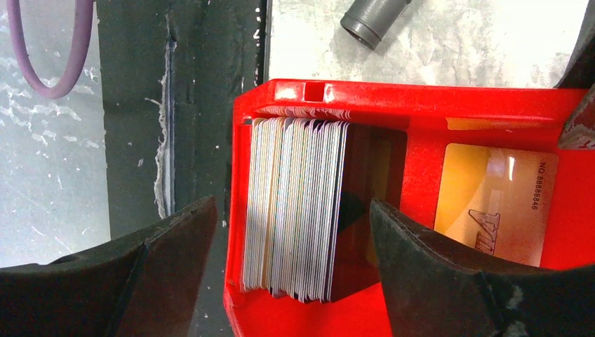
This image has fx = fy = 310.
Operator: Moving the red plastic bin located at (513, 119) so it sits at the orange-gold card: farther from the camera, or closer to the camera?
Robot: Farther.
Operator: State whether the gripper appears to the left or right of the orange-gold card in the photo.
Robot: Left.
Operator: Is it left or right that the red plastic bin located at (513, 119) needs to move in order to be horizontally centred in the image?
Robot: Left.
